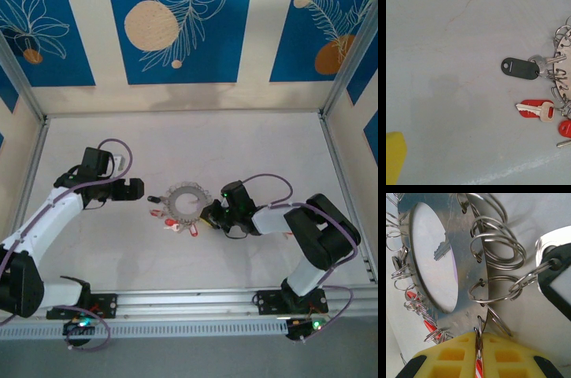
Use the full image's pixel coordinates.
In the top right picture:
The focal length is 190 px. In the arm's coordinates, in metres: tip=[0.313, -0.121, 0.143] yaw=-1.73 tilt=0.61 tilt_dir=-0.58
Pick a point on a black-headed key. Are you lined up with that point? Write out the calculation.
Black-headed key: at (520, 68)
Going straight down, the gripper lands at: (468, 113)
Gap right in the picture: about 0.063 m
Gap up in the picture: about 0.052 m
Picture right, in the arm's axes = (cos(yaw), sin(yaw)) = (cos(-1.73), sin(-1.73)) = (-0.159, -0.987)
Picture up, in the arm's axes = (-sin(yaw), cos(yaw)) = (0.987, -0.159)
Move = gap right * picture right + gap up * picture up = 0.063 * (-0.159, -0.987) + 0.052 * (0.987, -0.159) = (0.041, -0.070) m
Target = tip + move = (0.313, -0.121) + (0.041, -0.070) = (0.354, -0.191) m
Distance to move = sqrt(0.041^2 + (-0.070)^2) = 0.081 m
Lined up (within 0.02 m)? 0.081 >= 0.02, so no
